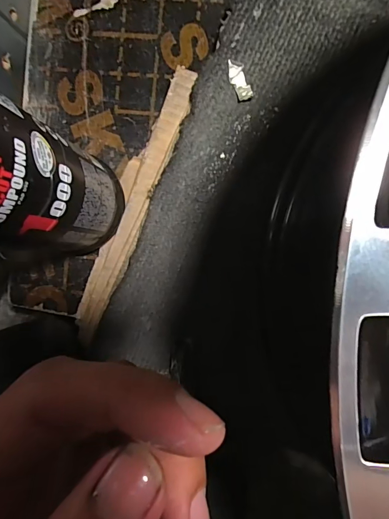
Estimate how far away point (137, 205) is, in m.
0.307
